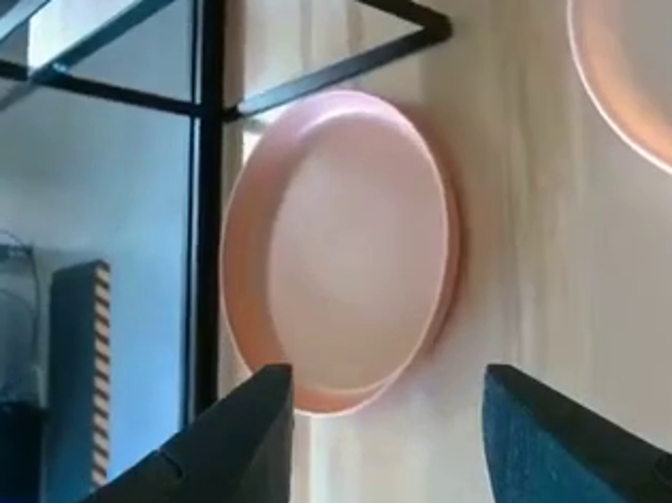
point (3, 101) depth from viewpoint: 3.424 m
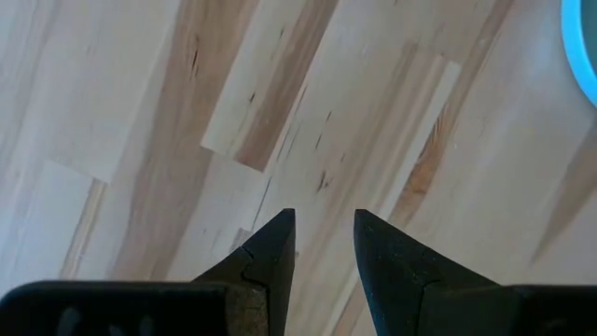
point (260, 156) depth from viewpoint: 0.195 m
